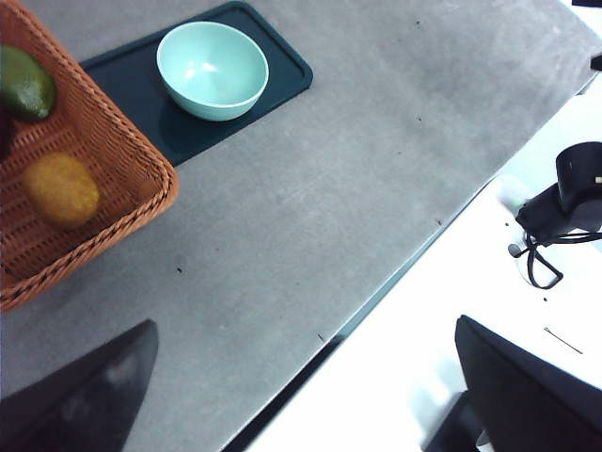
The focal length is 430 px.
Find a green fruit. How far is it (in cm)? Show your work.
Position in the image: (28, 93)
Edge pixels: (27, 54), (27, 121)
Span in the image = 121 - 54 = 67 px
Real span: about 6.4 cm
Distance from the camera = focal length * real span / span in the image = 430 * 6.4 / 67 = 41.1 cm
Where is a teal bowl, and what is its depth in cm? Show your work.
Position in the image: (213, 70)
Edge pixels: (173, 30), (250, 107)
Span in the image = sqrt((250 - 173)^2 + (107 - 30)^2) = 109 px
Real span: about 12.2 cm
Distance from the camera = focal length * real span / span in the image = 430 * 12.2 / 109 = 48.1 cm
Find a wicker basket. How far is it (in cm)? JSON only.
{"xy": [87, 127], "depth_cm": 43.3}
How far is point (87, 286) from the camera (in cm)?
39.8
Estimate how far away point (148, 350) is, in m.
0.12
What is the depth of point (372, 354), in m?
0.44
